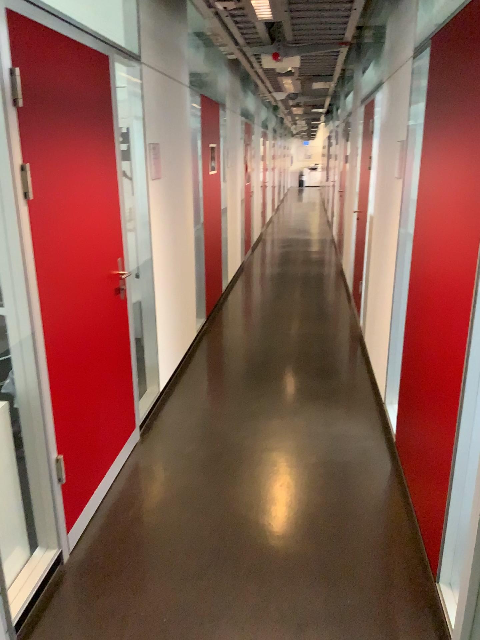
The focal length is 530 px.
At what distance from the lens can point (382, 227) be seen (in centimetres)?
347

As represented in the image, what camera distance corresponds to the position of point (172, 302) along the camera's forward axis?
4.00 m

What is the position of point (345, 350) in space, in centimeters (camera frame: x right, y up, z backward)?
(93, -32, -466)

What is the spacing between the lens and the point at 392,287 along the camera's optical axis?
319 centimetres

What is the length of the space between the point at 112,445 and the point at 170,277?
59.2 inches

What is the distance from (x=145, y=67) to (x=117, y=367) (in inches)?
72.3

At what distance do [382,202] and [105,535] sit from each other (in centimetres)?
255

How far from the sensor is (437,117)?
2.08m

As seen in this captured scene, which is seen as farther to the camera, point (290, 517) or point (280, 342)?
point (280, 342)

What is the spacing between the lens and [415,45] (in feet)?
8.86

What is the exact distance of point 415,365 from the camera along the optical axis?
2197mm

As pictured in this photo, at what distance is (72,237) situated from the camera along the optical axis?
87.5 inches

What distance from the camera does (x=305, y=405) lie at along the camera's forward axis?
3641 millimetres

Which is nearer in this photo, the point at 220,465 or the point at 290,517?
the point at 290,517

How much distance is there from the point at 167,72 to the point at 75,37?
61.8 inches

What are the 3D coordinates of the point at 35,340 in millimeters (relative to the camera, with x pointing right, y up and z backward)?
(-763, -101, -1996)

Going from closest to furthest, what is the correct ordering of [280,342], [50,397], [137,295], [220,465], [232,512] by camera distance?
[50,397], [232,512], [220,465], [137,295], [280,342]

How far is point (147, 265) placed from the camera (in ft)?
10.5

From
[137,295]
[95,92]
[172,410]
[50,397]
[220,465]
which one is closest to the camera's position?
[50,397]

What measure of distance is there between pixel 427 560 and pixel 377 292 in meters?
1.87

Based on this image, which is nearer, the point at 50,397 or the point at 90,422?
the point at 50,397

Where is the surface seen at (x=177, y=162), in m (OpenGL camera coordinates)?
(-0.45, 1.10, -3.92)

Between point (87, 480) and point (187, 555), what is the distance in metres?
0.59
